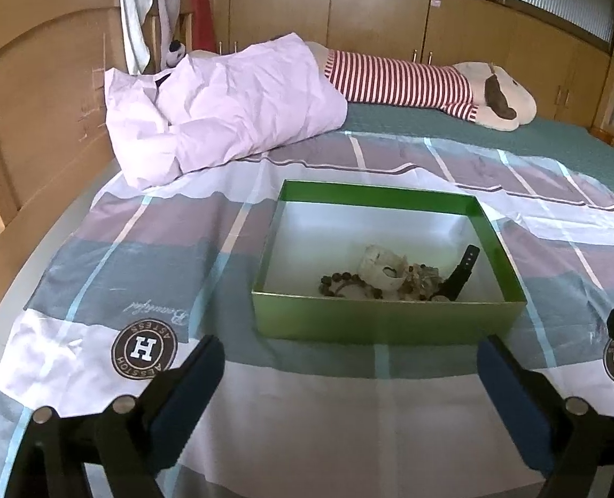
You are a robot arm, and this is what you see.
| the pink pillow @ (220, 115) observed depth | 59.9 centimetres |
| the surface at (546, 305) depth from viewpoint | 35.2 centimetres |
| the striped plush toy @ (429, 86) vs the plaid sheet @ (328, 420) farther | the striped plush toy |
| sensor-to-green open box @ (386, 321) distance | 29.8 centimetres |
